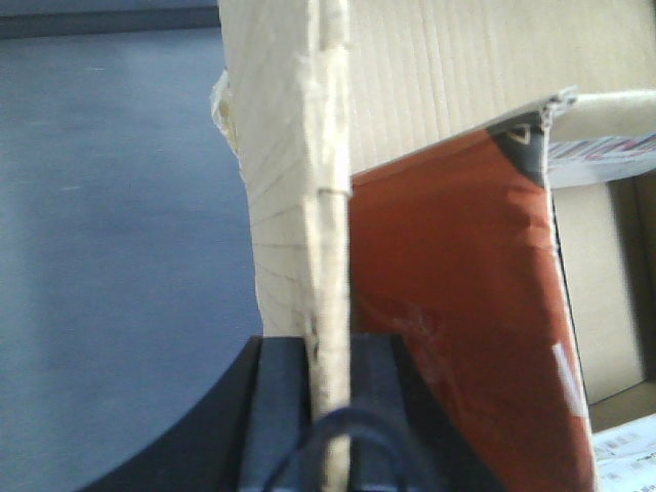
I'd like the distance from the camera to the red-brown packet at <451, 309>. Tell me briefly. The camera is separated from the red-brown packet at <451, 309> by 15.9 cm.
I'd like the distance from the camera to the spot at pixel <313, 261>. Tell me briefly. The camera is separated from the spot at pixel <313, 261> by 9.1 cm.
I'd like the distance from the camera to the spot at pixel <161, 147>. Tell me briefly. The camera is separated from the spot at pixel <161, 147> by 63.8 cm.
